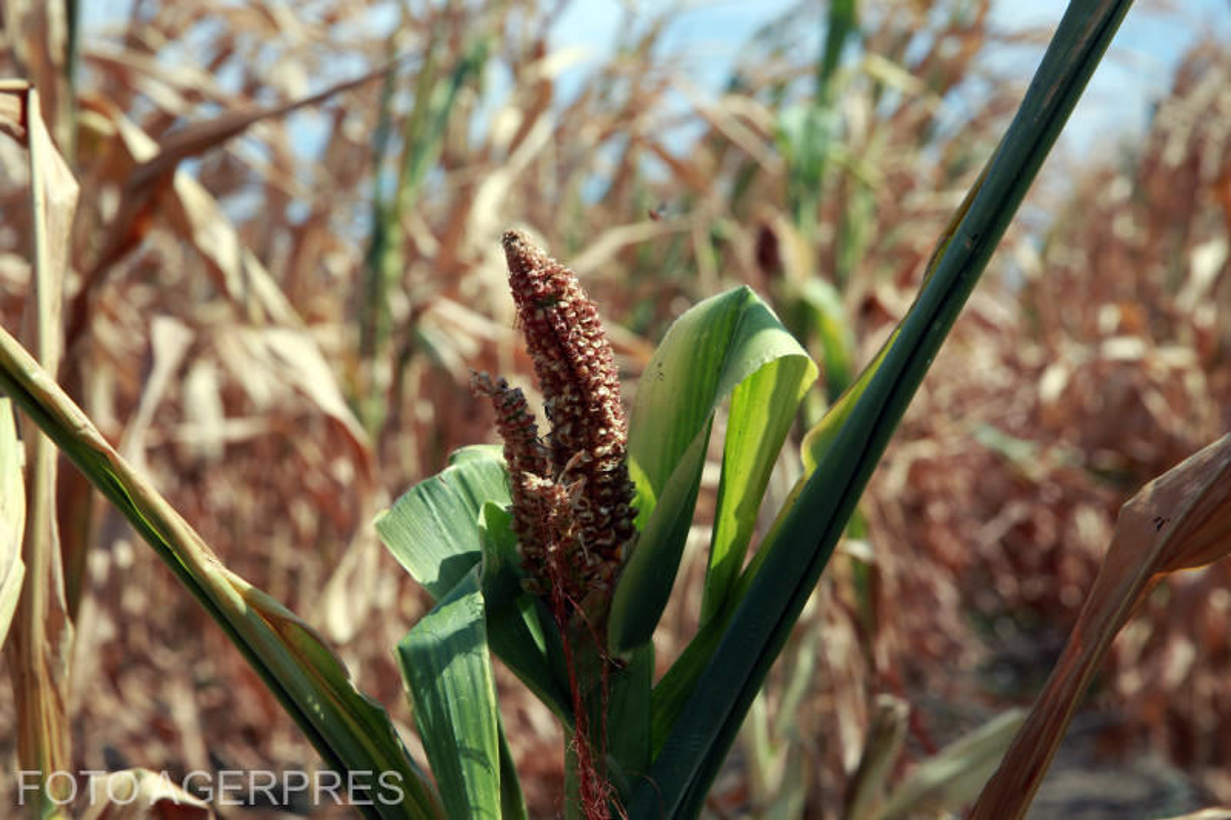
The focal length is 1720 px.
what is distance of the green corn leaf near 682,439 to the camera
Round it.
63 centimeters
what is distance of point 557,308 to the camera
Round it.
58 centimeters
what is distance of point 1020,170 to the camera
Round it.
58 centimeters
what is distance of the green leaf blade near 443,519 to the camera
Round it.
64 centimeters
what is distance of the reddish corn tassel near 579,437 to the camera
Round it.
59 centimeters
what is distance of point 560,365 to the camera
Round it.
59 centimeters
